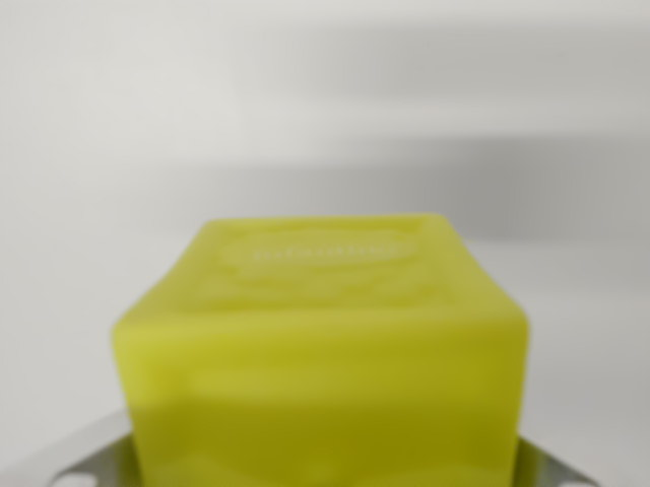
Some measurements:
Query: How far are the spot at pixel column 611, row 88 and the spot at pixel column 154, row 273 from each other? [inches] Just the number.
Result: 11.0
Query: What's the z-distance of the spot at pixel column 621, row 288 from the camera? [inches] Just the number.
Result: 12.2
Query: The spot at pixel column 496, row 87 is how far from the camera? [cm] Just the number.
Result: 27.8
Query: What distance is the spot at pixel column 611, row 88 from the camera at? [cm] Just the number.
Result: 27.7
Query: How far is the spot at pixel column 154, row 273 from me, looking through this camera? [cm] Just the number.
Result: 31.3
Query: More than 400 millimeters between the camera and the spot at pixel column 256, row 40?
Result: no
